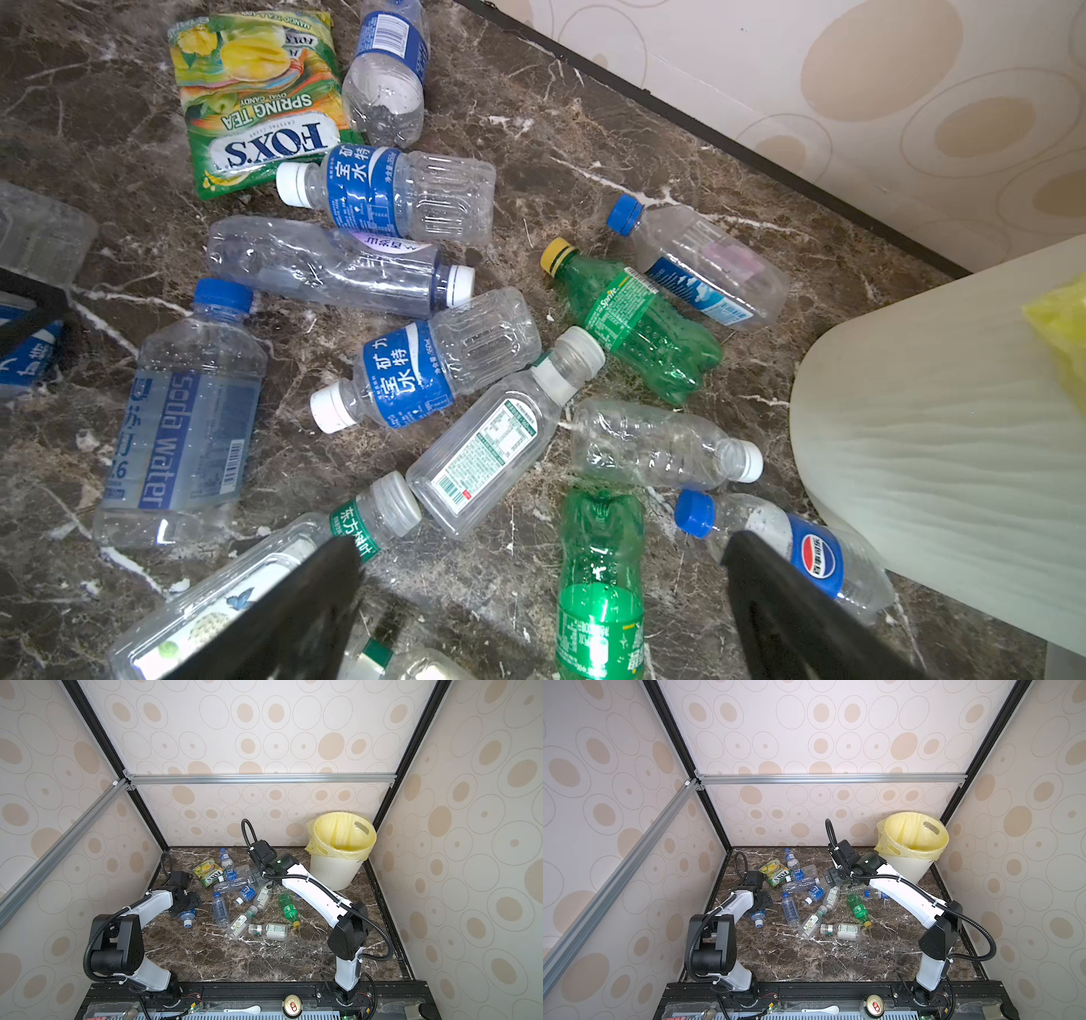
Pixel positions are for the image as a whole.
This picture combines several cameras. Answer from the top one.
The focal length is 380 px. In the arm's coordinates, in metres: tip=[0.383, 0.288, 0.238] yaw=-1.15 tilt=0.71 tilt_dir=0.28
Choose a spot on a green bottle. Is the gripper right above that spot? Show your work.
Green bottle: at (601, 564)
Going straight down, the gripper lands at: (508, 478)
Offset right in the image ≈ 0.063 m
Offset up in the image ≈ -0.055 m
Image right, in the arm's axes = (cos(yaw), sin(yaw)) = (cos(-1.15), sin(-1.15)) = (0.408, -0.913)
Image up, in the arm's axes = (-sin(yaw), cos(yaw)) = (0.913, 0.408)
Move = offset right · image right + offset up · image up = 0.063 · (0.408, -0.913) + (-0.055) · (0.913, 0.408) = (-0.025, -0.080) m
Target = tip + move = (0.383, 0.288) + (-0.025, -0.080) = (0.358, 0.208) m
Distance to move = √((-0.025)² + (-0.080)²) = 0.084 m
Lined up (within 0.02 m)? 0.084 ≥ 0.02, so no
